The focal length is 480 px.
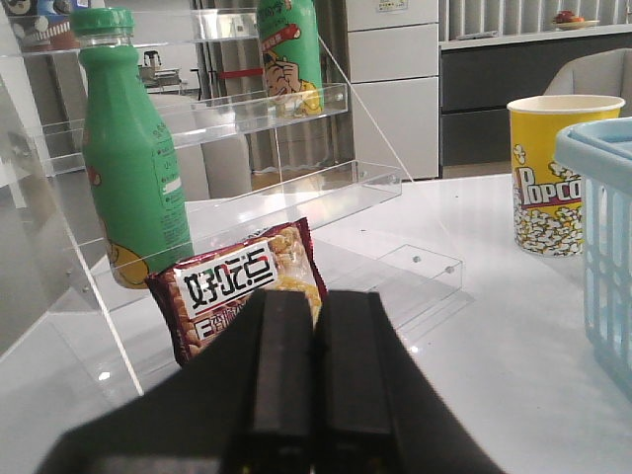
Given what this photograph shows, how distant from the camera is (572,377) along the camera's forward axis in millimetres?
388

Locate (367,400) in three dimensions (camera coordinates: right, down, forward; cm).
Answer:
(0.8, 2.9, 7.5)

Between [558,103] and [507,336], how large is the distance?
0.32m

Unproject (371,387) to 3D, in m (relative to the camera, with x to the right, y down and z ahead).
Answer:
(0.009, 0.028, 0.078)

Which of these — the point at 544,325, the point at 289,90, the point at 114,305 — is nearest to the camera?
the point at 114,305

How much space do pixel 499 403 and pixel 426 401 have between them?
335 mm

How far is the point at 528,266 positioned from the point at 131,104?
1.515ft

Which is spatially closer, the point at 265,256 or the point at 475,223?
the point at 265,256

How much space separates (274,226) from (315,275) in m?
0.06

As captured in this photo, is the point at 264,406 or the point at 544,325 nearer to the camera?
the point at 264,406

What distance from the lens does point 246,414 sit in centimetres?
7.4

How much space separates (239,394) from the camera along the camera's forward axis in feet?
0.24

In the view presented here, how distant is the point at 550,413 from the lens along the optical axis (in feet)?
1.16

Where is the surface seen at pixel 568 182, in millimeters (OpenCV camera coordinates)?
(280, -37, 544)

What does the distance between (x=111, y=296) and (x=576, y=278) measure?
0.47 metres

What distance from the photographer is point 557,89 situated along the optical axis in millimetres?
1575

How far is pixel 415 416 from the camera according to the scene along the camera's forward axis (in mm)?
73

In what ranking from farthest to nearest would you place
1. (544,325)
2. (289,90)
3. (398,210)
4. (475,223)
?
(398,210)
(475,223)
(289,90)
(544,325)

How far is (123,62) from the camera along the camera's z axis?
0.34 m

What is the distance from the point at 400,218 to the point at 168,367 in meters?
0.43

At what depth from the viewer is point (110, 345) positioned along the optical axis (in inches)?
19.64

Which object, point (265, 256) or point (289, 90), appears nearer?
point (265, 256)

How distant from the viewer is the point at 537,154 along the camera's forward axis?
550 millimetres
